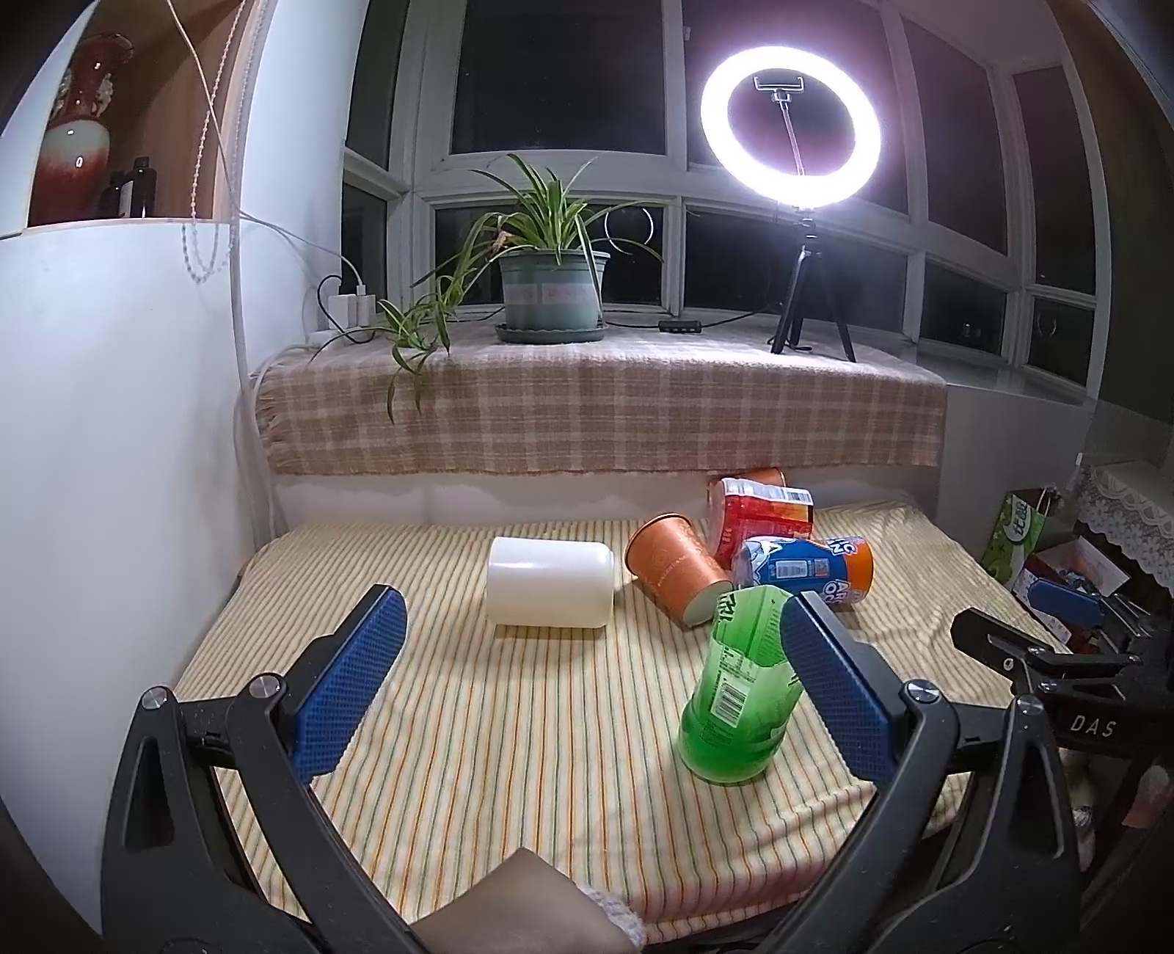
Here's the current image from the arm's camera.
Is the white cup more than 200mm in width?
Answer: No
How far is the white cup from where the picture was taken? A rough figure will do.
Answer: 332mm
